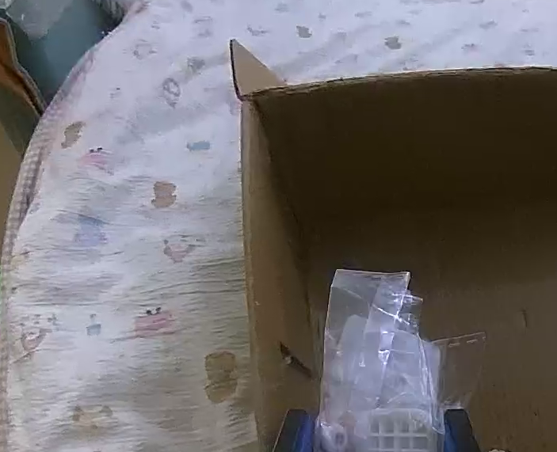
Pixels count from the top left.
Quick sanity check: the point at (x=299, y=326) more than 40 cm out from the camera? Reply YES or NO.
NO
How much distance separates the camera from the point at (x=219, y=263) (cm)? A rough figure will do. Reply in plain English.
It's about 31 cm away.
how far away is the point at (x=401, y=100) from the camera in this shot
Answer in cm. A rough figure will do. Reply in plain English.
Somewhere near 17 cm.
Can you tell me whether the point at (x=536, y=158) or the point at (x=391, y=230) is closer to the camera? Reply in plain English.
The point at (x=536, y=158), it seems.
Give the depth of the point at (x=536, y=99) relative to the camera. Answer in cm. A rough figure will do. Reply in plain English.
Somewhere near 17 cm.
